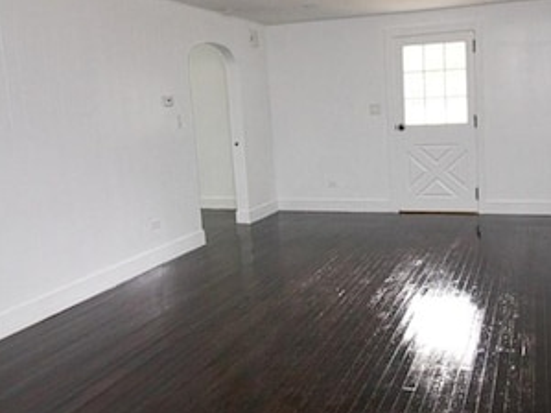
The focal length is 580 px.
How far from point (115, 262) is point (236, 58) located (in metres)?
3.10

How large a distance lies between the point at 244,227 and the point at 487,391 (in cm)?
467

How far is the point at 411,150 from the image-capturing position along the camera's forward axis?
7.32 m

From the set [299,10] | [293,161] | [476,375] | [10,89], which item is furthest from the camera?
[293,161]

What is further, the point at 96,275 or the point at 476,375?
the point at 96,275

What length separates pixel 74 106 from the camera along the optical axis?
482 cm

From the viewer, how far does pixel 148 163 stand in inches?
222

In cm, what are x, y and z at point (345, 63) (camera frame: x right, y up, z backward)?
(93, 187, -749)

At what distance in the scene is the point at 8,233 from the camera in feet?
14.1

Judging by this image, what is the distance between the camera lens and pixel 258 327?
4016 millimetres

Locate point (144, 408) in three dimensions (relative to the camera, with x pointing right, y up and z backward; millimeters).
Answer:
(-639, -1012, -3096)

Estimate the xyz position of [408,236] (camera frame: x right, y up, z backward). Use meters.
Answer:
(1.45, -0.33, -6.19)

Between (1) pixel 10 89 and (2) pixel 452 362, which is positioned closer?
(2) pixel 452 362

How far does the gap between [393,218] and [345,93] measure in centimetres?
177

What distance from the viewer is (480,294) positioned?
4.21m

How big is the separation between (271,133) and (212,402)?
17.7ft

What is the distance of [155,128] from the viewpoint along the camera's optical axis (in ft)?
18.8

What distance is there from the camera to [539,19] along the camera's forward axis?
6.33m

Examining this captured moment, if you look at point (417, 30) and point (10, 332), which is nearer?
point (10, 332)

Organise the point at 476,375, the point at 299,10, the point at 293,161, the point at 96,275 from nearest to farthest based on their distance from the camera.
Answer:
the point at 476,375, the point at 96,275, the point at 299,10, the point at 293,161

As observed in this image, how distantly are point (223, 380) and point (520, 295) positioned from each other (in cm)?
223

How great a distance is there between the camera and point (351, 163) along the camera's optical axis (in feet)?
25.3

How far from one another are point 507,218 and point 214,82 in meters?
4.26
